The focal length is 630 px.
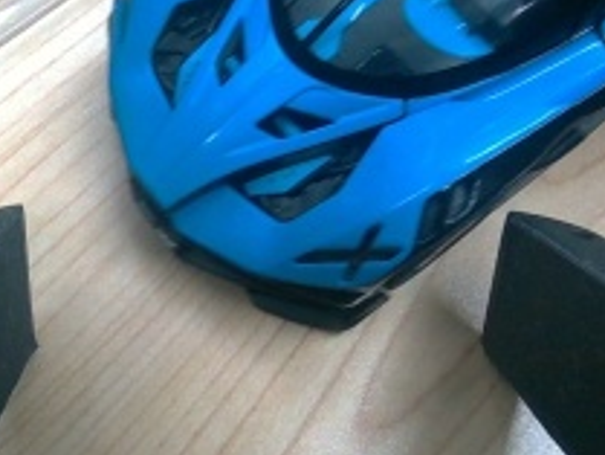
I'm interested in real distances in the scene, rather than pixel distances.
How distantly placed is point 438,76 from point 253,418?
5.8 centimetres

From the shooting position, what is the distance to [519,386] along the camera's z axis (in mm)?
100

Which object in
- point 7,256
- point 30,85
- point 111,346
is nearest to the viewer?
point 7,256

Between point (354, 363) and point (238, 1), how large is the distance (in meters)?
0.060

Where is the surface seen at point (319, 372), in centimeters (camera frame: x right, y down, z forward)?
(0.2, 2.4, 10.5)

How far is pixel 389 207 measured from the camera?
88 mm

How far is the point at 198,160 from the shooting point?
92mm

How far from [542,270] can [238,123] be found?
0.145 ft

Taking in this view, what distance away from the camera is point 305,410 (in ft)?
0.334

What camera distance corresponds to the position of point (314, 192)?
0.295ft

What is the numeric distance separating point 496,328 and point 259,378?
3.8 cm

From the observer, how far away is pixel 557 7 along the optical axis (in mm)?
86

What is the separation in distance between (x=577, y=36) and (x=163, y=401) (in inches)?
3.08

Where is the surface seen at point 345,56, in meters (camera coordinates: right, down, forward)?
(0.005, -0.023, 0.086)

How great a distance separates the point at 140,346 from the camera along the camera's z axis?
0.102 meters

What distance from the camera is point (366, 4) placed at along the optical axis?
0.284 ft

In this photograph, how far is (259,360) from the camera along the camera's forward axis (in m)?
0.104

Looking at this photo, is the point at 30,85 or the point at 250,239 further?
the point at 30,85

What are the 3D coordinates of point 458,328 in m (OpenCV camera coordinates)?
(0.026, 0.017, 0.112)

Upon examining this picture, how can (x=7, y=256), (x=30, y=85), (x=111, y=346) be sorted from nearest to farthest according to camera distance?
(x=7, y=256) < (x=111, y=346) < (x=30, y=85)

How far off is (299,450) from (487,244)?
5.1cm

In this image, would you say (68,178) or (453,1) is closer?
(453,1)

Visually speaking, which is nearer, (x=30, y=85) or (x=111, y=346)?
(x=111, y=346)
